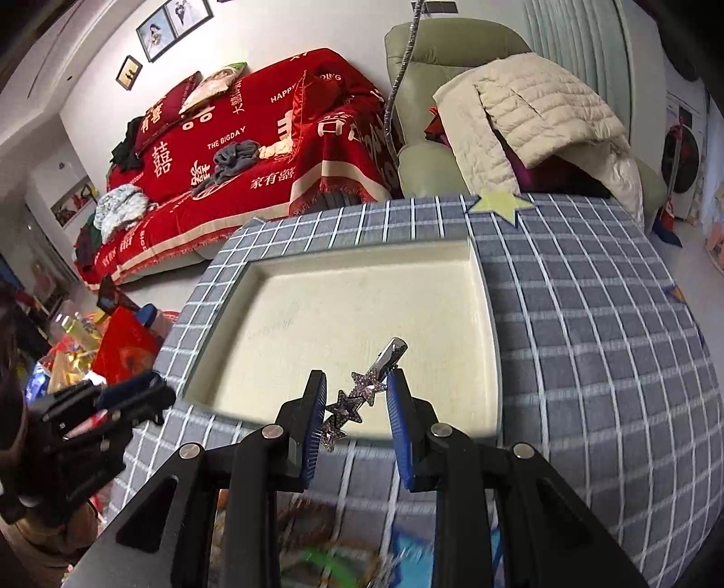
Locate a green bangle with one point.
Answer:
(326,561)

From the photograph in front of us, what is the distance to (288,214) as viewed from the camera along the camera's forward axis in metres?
1.01

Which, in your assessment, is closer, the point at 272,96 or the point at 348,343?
the point at 348,343

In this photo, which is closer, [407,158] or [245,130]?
[407,158]

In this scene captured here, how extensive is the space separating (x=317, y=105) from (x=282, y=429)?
1193 millimetres

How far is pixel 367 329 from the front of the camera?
0.914ft

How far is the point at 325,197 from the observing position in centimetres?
95.7

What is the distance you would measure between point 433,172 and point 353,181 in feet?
1.16

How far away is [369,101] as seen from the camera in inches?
42.53

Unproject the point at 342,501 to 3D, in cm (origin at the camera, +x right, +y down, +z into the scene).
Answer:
(-0.9, 15.0, 17.9)

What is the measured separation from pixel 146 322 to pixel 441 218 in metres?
0.65

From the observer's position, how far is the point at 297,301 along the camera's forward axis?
0.33m

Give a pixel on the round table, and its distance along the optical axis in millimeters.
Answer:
[588, 339], 199 millimeters

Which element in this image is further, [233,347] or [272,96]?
[272,96]

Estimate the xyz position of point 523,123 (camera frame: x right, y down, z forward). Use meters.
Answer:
(0.362, -0.396, 0.413)

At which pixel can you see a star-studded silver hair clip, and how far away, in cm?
(362,391), 12.4 cm

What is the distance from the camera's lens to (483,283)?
24.0 centimetres

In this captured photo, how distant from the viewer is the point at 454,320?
0.26m

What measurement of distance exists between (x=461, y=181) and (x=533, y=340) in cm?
46.9

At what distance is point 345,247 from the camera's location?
33.1 cm
